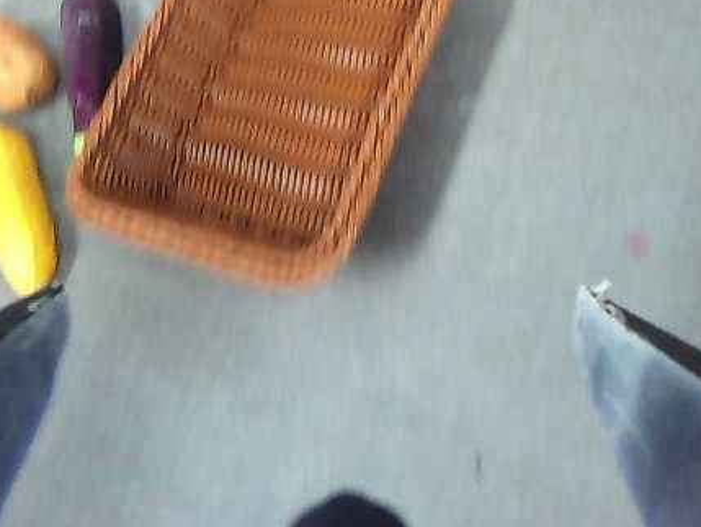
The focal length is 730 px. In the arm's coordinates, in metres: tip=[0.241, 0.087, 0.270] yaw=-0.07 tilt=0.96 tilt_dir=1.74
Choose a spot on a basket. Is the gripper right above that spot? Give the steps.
Basket: at (286, 53)
Where the gripper would land: (514, 497)
Error right in the picture ≈ -0.116 m
Error up in the picture ≈ 0.277 m
Picture right, in the arm's axes = (cos(yaw), sin(yaw)) = (cos(-0.07), sin(-0.07)) = (0.998, -0.070)
Picture up, in the arm's axes = (-sin(yaw), cos(yaw)) = (0.070, 0.998)
Move = error right × picture right + error up × picture up = -0.116 × (0.998, -0.070) + 0.277 × (0.070, 0.998) = (-0.096, 0.285) m
New position = tip + move = (0.241, 0.087) + (-0.096, 0.285) = (0.145, 0.372) m
Length of the move = √((-0.096)² + 0.285²) = 0.301 m
Lined up (within 0.02 m)? 0.301 ≥ 0.02, so no
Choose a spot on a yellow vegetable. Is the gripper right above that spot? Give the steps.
Yellow vegetable: at (10, 205)
Where the gripper would land: (514, 497)
Error right in the picture ≈ -0.305 m
Error up in the picture ≈ 0.185 m
Picture right, in the arm's axes = (cos(yaw), sin(yaw)) = (cos(-0.07), sin(-0.07)) = (0.998, -0.070)
Picture up, in the arm's axes = (-sin(yaw), cos(yaw)) = (0.070, 0.998)
Move = error right × picture right + error up × picture up = -0.305 × (0.998, -0.070) + 0.185 × (0.070, 0.998) = (-0.291, 0.206) m
New position = tip + move = (0.241, 0.087) + (-0.291, 0.206) = (-0.050, 0.293) m
Length of the move = √((-0.291)² + 0.206²) = 0.357 m
Lined up (within 0.02 m)? 0.357 ≥ 0.02, so no
